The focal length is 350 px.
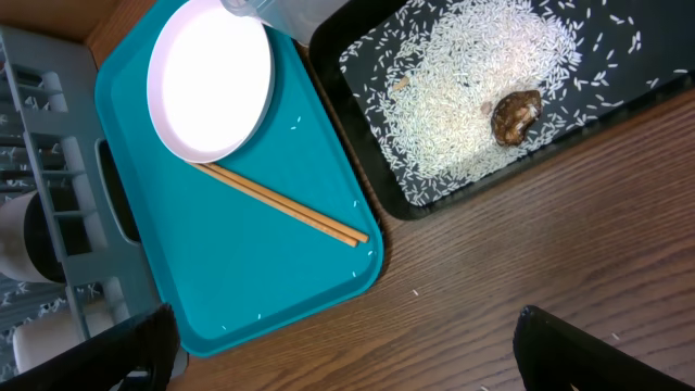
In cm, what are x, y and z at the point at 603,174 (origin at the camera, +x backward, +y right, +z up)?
(-25.2, 18.7, 1.4)

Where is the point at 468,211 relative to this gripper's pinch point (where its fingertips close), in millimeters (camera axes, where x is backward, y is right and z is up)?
(-199, 103, 21)

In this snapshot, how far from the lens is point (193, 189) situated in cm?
42.8

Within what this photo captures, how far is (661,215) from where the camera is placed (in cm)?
23.8

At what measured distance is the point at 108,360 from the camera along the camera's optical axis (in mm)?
68

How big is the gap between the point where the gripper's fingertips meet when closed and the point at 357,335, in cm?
26.8

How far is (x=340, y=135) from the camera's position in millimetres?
341

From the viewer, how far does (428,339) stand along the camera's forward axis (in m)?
0.312

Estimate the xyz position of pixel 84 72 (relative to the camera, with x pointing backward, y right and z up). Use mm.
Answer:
(-495, -370, 173)

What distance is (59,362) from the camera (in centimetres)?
6.3

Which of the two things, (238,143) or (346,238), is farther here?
(238,143)

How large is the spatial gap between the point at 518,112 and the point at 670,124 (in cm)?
9.5

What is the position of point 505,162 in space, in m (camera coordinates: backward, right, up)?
(-0.278, 0.127, 0.025)

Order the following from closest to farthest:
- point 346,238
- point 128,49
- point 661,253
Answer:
point 661,253 → point 346,238 → point 128,49

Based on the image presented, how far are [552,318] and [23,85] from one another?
584 mm

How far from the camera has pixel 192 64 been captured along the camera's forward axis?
1.367ft

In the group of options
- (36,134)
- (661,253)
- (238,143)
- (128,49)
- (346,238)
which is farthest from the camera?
(128,49)

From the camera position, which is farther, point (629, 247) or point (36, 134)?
point (36, 134)

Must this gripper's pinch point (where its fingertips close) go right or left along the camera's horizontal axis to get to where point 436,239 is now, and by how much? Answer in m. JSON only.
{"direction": "right", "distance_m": 0.079}

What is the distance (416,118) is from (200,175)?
0.266 m

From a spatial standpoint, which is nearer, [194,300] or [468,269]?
[468,269]

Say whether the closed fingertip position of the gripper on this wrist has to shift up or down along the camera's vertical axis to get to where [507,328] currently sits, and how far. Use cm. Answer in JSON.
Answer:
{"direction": "down", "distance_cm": 7.4}

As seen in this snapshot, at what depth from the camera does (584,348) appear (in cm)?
6.9

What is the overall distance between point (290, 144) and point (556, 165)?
0.240m

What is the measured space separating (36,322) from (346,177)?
0.374 meters

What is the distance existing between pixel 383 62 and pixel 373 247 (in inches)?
6.65

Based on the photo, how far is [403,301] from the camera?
321 millimetres
